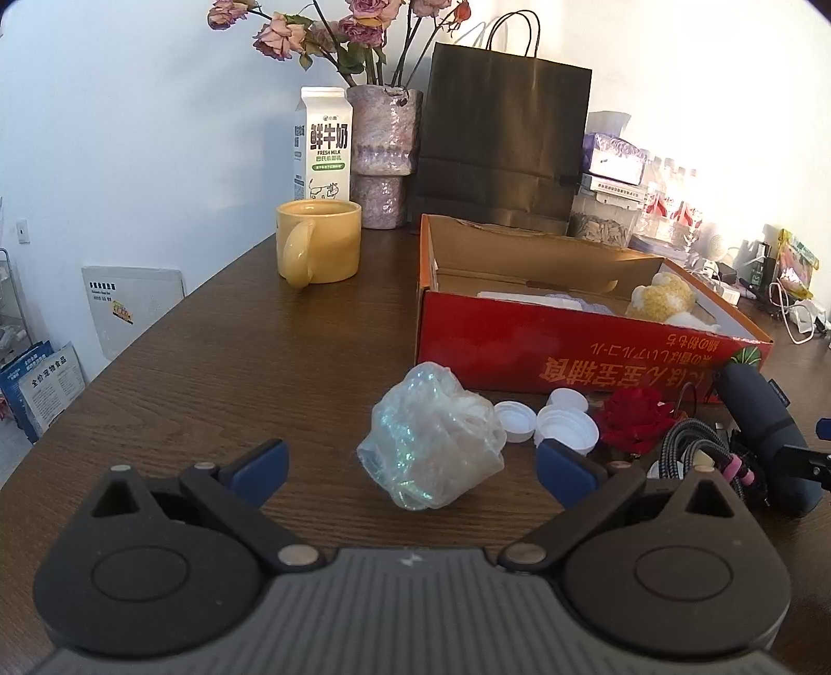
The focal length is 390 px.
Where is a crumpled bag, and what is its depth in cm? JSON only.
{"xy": [433, 449], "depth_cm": 15.3}
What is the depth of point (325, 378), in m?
0.267
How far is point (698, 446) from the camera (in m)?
0.181
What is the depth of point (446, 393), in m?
0.164
